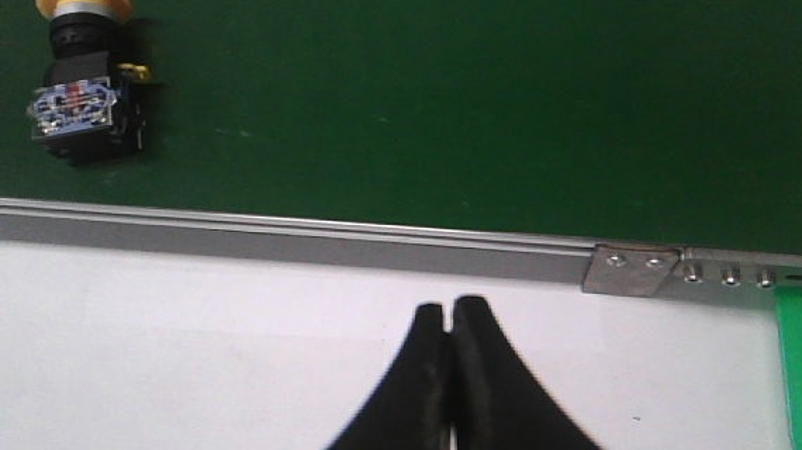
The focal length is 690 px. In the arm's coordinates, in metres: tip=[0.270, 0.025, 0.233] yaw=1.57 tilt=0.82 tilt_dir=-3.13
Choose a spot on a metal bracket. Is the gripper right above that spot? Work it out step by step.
Metal bracket: pixel (624, 269)
Going straight down, the gripper lands at: (474, 440)
Offset right in the picture ~ 0.067 m
Offset up in the picture ~ 0.068 m
Picture right, in the arm's axes = (cos(yaw), sin(yaw)) = (cos(1.57), sin(1.57)) = (0.001, 1.000)
Picture up, in the arm's axes = (-sin(yaw), cos(yaw)) = (-1.000, 0.001)
Move = offset right * picture right + offset up * picture up = 0.067 * (0.001, 1.000) + 0.068 * (-1.000, 0.001) = (-0.068, 0.067) m
Goal = tip + move = (0.270, 0.025) + (-0.068, 0.067) = (0.202, 0.092) m
Length of the move = sqrt((-0.068)**2 + 0.067**2) = 0.095 m
Lined up (within 0.02 m)? 0.095 >= 0.02, so no
